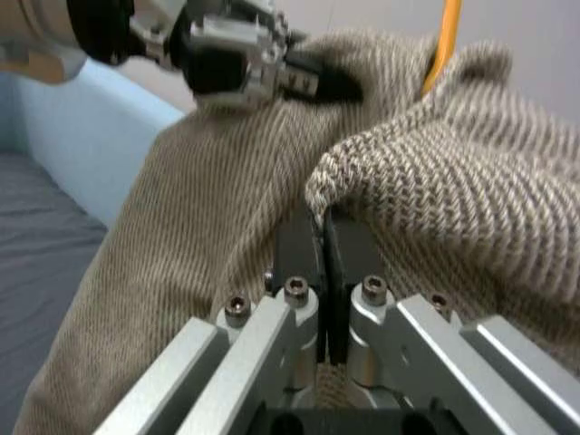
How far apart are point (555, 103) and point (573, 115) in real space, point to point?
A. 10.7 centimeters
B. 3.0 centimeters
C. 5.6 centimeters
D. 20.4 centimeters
B.
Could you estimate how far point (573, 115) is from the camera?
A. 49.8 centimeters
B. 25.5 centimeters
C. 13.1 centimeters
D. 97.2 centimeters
A.
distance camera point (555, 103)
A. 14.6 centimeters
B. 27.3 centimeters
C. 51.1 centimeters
C.
